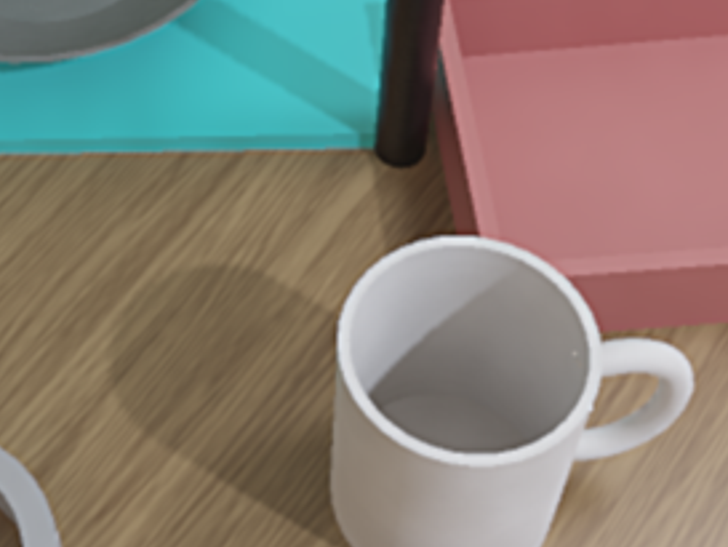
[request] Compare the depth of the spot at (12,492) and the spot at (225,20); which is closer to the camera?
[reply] the spot at (12,492)
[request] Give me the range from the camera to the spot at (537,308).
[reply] 19.5 inches
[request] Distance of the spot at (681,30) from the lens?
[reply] 25.8 inches
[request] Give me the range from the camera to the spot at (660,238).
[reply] 23.9 inches
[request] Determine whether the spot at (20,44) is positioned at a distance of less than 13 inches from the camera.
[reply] no
